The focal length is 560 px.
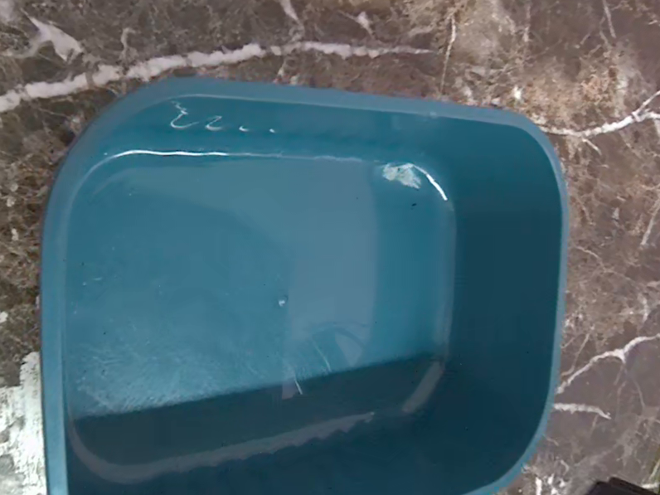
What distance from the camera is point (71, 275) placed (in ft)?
0.672

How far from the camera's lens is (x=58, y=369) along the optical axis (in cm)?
14.6

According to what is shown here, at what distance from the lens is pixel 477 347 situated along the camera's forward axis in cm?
32.2

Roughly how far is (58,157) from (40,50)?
38mm

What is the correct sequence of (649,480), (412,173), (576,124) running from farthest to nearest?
(649,480)
(576,124)
(412,173)

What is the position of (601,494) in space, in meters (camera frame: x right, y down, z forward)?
(0.159, 0.140, 0.368)

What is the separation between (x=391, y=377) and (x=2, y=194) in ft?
0.709

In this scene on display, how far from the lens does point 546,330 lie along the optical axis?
0.963ft

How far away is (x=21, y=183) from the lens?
0.194m

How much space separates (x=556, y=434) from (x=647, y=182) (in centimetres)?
19.0

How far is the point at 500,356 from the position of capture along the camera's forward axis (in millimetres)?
312

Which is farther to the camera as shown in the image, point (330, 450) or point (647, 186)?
point (647, 186)

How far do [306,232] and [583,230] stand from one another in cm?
23.4

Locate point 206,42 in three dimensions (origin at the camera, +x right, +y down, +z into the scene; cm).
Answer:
(-5.5, -8.3, 23.5)

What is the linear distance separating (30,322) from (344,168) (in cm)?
16.1

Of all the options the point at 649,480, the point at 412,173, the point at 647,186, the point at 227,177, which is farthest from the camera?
the point at 649,480

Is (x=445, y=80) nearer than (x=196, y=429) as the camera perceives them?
No

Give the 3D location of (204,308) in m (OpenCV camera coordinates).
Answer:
(-0.058, 0.025, 0.242)

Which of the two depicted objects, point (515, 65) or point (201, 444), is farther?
point (515, 65)

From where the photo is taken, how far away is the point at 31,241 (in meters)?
0.198

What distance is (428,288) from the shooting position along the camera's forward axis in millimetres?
326

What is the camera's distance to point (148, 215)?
22.3cm

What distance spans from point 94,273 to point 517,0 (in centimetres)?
28.8
